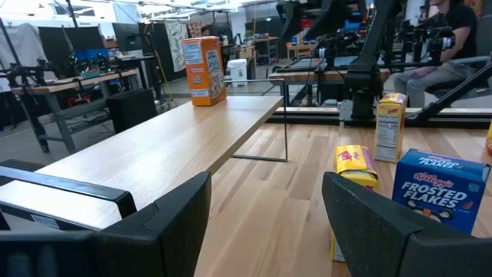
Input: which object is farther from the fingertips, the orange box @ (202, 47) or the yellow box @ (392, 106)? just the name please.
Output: The yellow box.
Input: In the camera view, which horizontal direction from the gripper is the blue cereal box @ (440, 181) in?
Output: Right.
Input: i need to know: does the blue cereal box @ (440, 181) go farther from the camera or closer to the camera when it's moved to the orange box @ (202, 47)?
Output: Farther.
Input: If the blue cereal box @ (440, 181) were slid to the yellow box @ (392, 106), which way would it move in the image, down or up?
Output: Up.
